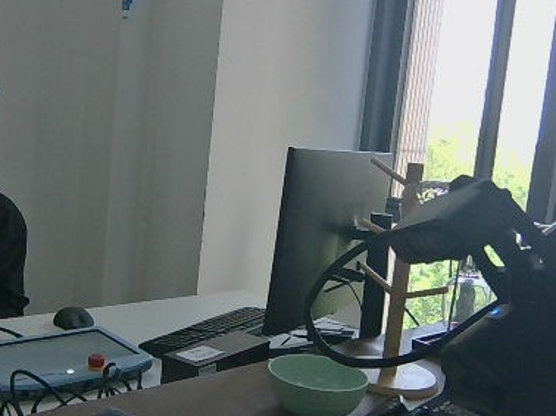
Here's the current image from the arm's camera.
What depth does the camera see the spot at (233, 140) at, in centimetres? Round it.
269
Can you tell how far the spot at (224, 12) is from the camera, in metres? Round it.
2.56
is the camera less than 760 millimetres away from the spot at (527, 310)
Yes.
